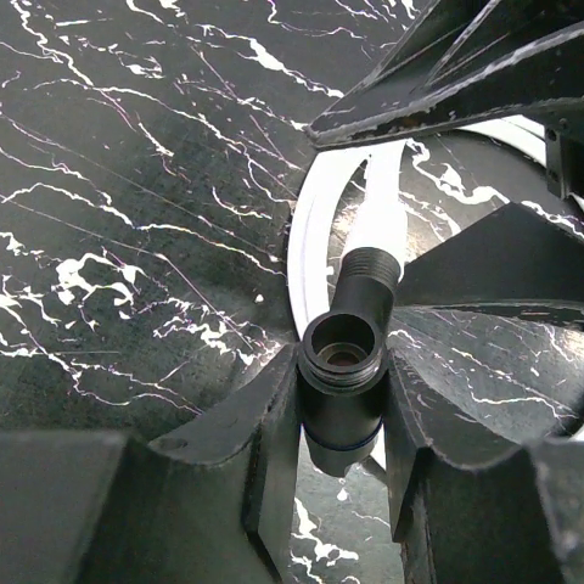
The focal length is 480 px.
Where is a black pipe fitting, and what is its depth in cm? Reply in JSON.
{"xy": [343, 388], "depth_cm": 11.8}
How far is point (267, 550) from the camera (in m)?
0.073
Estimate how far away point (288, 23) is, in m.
0.337
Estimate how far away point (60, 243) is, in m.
0.257
